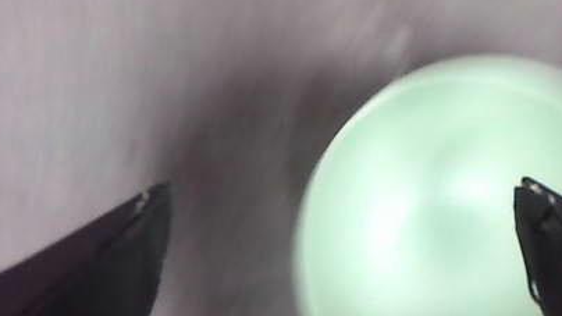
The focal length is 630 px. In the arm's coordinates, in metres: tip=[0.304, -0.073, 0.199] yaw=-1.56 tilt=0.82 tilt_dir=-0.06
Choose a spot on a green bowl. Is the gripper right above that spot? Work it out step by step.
Green bowl: at (473, 226)
Spot straight below the gripper: (319, 283)
Gap right in the picture ≈ 0.078 m
Gap up in the picture ≈ 0.035 m
Picture right, in the arm's axes = (cos(yaw), sin(yaw)) = (cos(-1.56), sin(-1.56)) = (0.011, -1.000)
Picture up, in the arm's axes = (-sin(yaw), cos(yaw)) = (1.000, 0.011)
Move = gap right × picture right + gap up × picture up = 0.078 × (0.011, -1.000) + 0.035 × (1.000, 0.011) = (0.036, -0.078) m
New position = tip + move = (0.304, -0.073) + (0.036, -0.078) = (0.340, -0.151) m
Length of the move = √(0.036² + (-0.078)²) = 0.086 m
Lined up (within 0.02 m)? 0.086 ≥ 0.02, so no
